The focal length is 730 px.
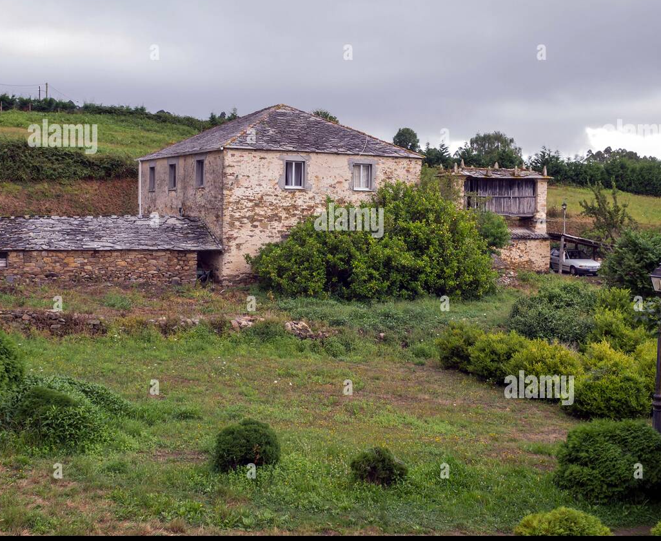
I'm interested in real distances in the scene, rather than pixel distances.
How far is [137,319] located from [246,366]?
3965mm

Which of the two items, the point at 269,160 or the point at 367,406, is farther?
the point at 269,160

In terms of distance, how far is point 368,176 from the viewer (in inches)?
1156

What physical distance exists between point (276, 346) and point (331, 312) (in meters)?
3.26

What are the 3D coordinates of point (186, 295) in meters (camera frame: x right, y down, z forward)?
(-4.79, 0.82, 24.46)

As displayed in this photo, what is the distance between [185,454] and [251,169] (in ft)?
56.8

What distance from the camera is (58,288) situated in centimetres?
2393

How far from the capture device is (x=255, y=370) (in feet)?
56.6

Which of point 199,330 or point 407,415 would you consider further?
point 199,330

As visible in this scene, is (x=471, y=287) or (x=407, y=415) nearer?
(x=407, y=415)

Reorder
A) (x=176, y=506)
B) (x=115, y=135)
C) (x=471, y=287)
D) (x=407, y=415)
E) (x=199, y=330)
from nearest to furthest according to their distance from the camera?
1. (x=176, y=506)
2. (x=407, y=415)
3. (x=199, y=330)
4. (x=471, y=287)
5. (x=115, y=135)

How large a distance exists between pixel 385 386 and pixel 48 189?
99.6 feet

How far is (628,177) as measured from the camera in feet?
185

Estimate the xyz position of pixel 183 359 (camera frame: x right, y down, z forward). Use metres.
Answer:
(-3.55, 2.15, 17.75)

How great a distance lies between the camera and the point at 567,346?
62.2ft

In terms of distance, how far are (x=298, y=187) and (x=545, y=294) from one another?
34.1 feet

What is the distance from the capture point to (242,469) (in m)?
9.88

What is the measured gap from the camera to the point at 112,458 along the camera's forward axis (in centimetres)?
1037

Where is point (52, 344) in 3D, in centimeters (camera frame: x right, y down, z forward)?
(-681, 182, 1808)

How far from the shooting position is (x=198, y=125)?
5893 centimetres

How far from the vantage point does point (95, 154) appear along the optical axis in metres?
43.2

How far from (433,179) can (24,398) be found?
922 inches

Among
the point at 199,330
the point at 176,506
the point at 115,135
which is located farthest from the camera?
the point at 115,135
